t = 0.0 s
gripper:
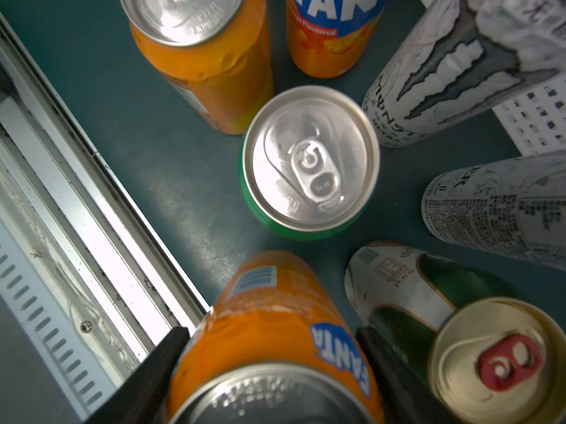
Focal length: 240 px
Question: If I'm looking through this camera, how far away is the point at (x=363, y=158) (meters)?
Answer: About 0.099 m.

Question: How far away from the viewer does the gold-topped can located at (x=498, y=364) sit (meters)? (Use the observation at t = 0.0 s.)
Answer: About 0.099 m.

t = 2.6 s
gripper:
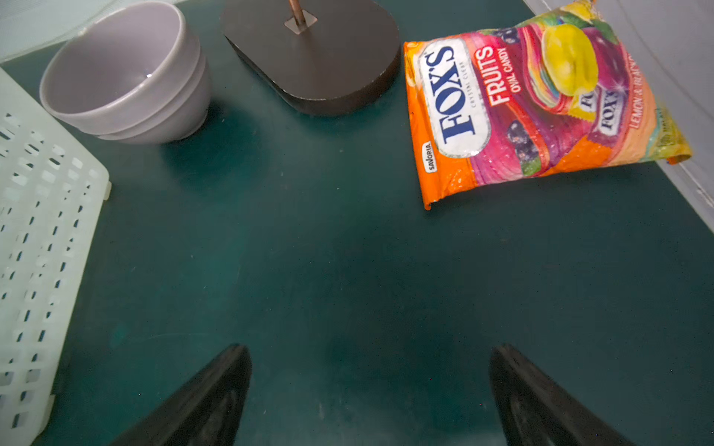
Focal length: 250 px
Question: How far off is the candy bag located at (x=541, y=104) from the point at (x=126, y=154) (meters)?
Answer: About 0.357 m.

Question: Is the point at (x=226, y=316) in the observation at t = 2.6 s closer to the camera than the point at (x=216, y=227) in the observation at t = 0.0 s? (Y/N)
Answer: Y.

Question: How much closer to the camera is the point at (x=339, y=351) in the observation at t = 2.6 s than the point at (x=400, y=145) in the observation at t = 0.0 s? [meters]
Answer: 0.043 m.

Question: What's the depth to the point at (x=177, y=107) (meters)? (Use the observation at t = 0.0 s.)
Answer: About 0.210 m.

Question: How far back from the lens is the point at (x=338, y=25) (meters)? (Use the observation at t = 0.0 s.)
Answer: About 0.143 m.

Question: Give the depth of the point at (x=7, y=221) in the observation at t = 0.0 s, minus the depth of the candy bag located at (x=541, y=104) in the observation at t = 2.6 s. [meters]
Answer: 0.038 m.

